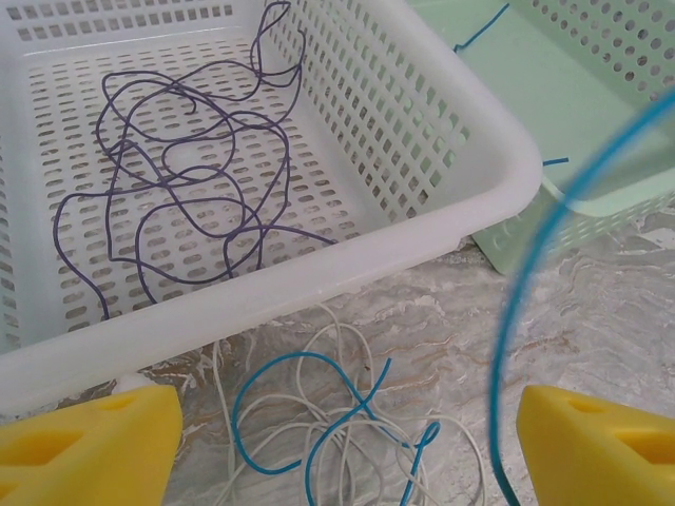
1. From the camera's point of view, is the table near [612, 328] more than 40 centimeters away? Answer yes or no.
No
2. Check the photo: how much farther is the spot at [625, 23] than the spot at [46, 286] in centimeters? Answer in a sentence.
The spot at [625, 23] is 14.5 centimeters farther back.
3. How far from the camera would you say the spot at [218, 125] is in centimeters? Answer in a sentence.
Its depth is about 29.8 centimeters.
4. How far off is the spot at [407, 308] from whoever took this picture in centimeters? Tell me briefly.
Looks like 24.4 centimeters.
5. What distance separates the spot at [535, 408] from the camera in centimeters? Answer in a sentence.
That's 8.7 centimeters.
